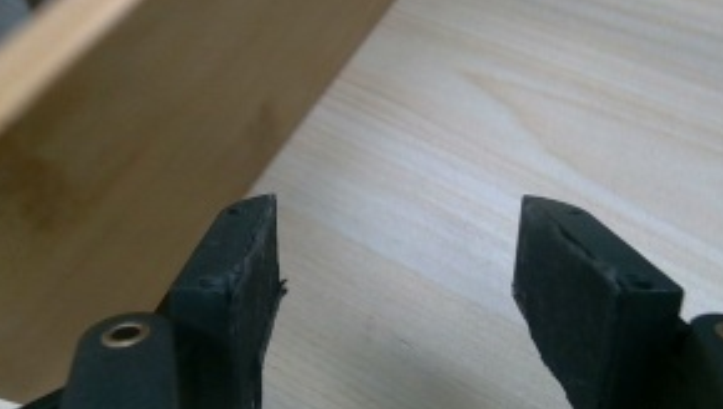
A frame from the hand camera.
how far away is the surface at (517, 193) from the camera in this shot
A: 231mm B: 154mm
B: 154mm
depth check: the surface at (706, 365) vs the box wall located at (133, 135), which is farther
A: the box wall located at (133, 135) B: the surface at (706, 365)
A: the box wall located at (133, 135)
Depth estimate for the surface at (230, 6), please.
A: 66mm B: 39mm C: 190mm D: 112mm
D: 112mm
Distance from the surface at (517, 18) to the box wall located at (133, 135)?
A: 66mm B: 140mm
B: 140mm
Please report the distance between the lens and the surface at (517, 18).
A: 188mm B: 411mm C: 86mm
A: 188mm
